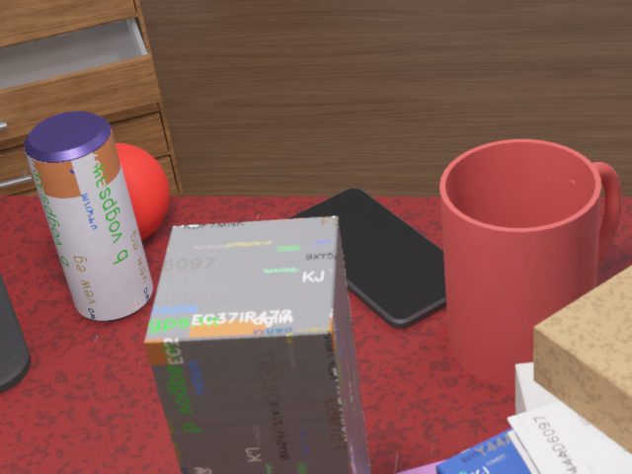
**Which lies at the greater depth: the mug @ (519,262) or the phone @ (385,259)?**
The phone

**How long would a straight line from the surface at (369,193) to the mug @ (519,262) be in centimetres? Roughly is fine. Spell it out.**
One hundred forty-five centimetres

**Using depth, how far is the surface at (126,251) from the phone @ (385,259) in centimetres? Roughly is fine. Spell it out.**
Seventeen centimetres

